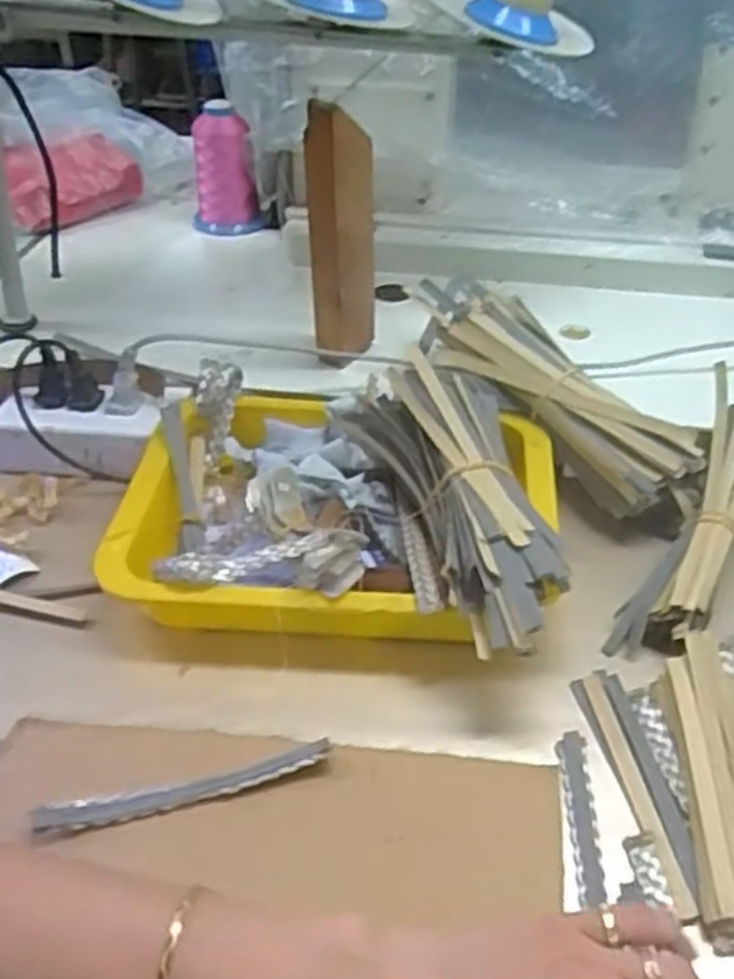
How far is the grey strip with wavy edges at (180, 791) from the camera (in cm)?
43.1
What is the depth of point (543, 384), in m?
0.60
